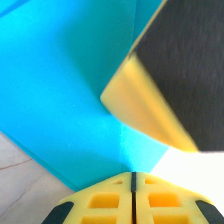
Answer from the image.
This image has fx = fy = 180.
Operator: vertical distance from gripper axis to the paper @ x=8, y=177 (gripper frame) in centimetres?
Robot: up 2.5
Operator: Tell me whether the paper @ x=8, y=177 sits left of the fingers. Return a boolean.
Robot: True
